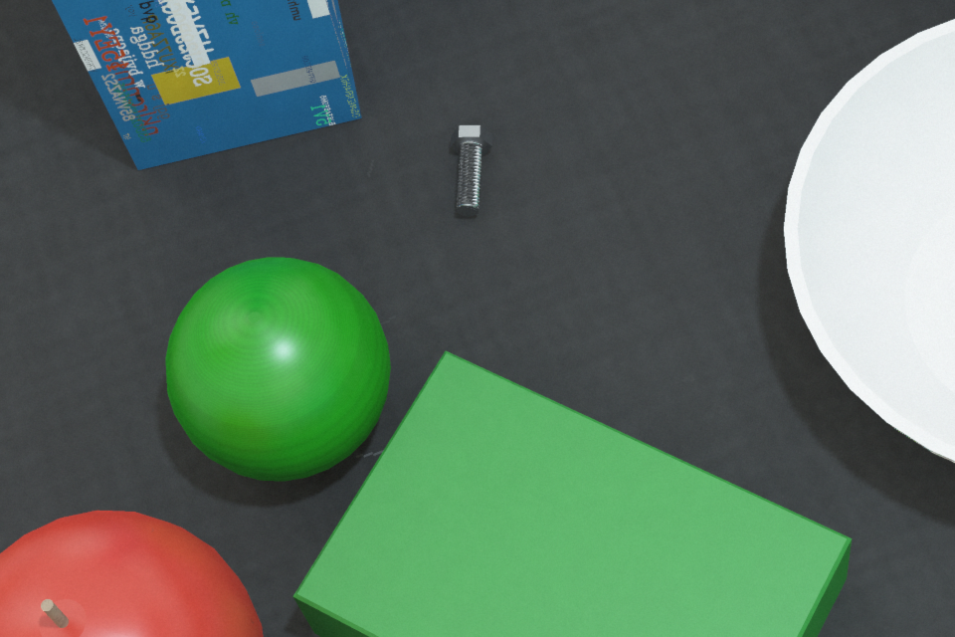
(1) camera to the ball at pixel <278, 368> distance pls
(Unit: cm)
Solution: 43.3 cm
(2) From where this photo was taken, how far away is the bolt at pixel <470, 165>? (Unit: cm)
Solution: 50.0 cm
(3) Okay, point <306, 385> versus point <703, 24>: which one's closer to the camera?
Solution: point <306, 385>
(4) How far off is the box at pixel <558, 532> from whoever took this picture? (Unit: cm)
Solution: 43.1 cm
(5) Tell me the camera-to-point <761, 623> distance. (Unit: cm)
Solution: 41.6 cm
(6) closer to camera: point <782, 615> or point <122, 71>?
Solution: point <782, 615>
